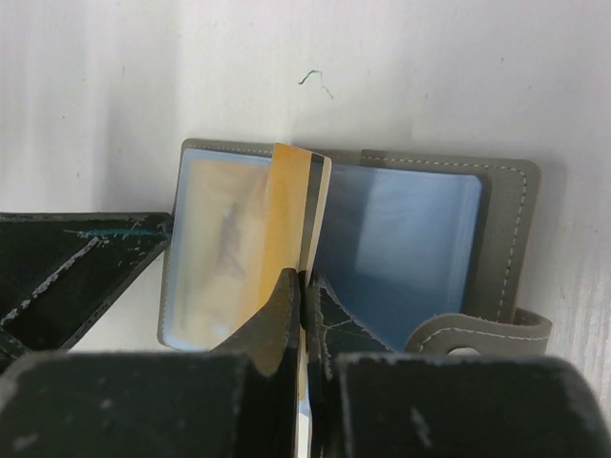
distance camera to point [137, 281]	22.7 cm
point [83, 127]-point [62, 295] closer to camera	point [62, 295]
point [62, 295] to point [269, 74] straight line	12.6 cm
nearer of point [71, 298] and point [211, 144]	point [71, 298]
